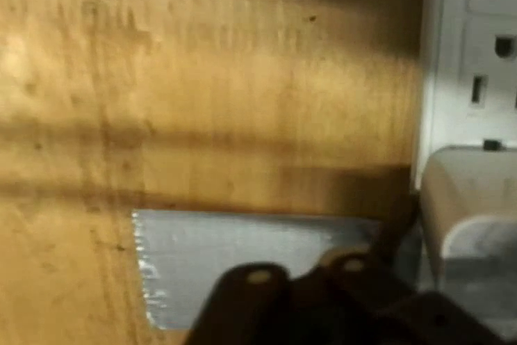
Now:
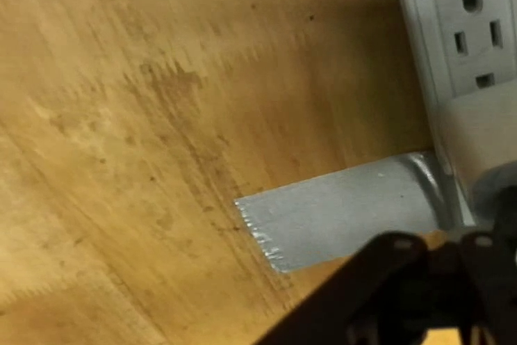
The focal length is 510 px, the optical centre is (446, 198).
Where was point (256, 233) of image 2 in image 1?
[143, 262]
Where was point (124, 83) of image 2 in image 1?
[55, 16]
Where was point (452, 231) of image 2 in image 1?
hidden
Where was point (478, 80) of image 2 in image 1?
[486, 143]
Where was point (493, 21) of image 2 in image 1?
out of view
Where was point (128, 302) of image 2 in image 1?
out of view
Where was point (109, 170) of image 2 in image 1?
out of view
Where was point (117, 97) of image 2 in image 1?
[37, 30]
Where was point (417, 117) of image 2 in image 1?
[398, 178]
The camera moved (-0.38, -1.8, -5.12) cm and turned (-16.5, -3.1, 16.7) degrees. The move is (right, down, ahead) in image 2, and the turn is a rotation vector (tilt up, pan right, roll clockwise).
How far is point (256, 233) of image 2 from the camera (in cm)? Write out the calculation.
In image 1: (143, 262)
Lens distortion: small
Corrected for the turn = (143, 262) rotated by (16.5, 3.1, -16.7) degrees = (193, 194)
Shift in x = 193 − 256 = -63 px
Pixels from centre = 193 − 446 = -253 px
Depth = (focal length × move right − pixels from centre × move ahead) / shift = (510 × (-0.38) − (-253) × (-5.12)) / (-63) = (-193.8 − 1295.36) / (-63) = -1489.16 / (-63) = 23.6 cm
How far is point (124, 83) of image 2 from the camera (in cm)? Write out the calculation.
In image 1: (55, 16)
Lens distortion: small
Corrected for the turn = (55, 16) rotated by (16.5, 3.1, -16.7) degrees = (-6, -23)
Shift in x = -6 − 124 = -130 px
Pixels from centre = -6 − 446 = -452 px
Depth = (focal length × move right − pixels from centre × move ahead) / shift = (510 × (-0.38) − (-452) × (-5.12)) / (-130) = (-193.8 − 2314.24) / (-130) = -2508.04 / (-130) = 19.3 cm
